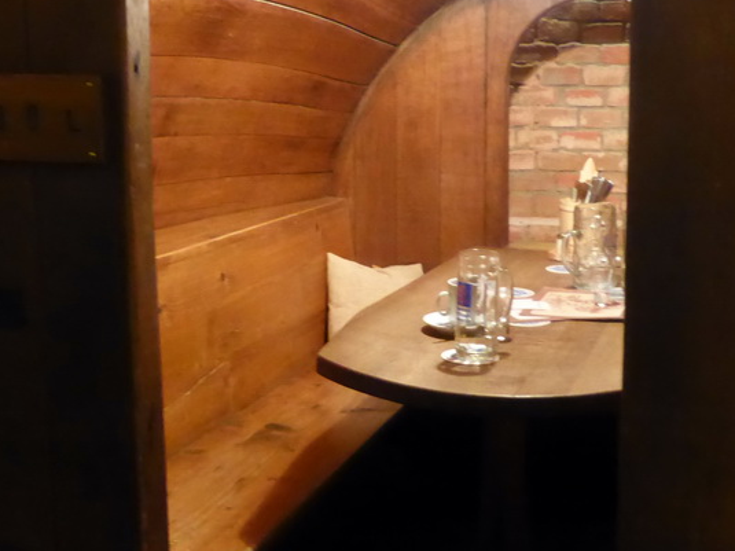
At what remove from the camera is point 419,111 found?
462cm

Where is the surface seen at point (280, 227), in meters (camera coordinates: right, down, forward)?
(-0.34, -0.19, 3.92)

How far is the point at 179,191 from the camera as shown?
3.48 m

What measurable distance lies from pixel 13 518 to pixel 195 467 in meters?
1.02

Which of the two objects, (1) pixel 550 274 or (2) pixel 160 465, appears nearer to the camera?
(2) pixel 160 465

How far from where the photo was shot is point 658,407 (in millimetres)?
1666

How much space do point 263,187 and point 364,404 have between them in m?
0.99

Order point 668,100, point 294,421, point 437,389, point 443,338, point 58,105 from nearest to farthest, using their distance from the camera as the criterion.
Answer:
point 668,100 < point 58,105 < point 437,389 < point 443,338 < point 294,421

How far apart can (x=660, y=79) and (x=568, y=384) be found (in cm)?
103

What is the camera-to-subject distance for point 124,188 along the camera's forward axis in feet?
6.21

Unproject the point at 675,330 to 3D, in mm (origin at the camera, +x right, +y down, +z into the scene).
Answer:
(504, 90, 1628)

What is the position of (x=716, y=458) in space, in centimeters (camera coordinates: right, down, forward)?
(58, 30, 165)

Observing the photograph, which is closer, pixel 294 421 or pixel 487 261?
pixel 487 261

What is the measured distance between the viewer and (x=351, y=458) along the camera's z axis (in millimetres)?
3263

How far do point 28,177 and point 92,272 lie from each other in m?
0.23

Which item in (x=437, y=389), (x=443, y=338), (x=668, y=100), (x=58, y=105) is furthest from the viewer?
(x=443, y=338)

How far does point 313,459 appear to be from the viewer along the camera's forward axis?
3214mm

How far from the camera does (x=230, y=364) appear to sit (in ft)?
11.6

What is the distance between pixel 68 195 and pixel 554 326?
1.57 m

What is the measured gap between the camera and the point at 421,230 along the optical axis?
473 cm

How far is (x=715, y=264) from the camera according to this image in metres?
1.59

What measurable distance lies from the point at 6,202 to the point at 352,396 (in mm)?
2114
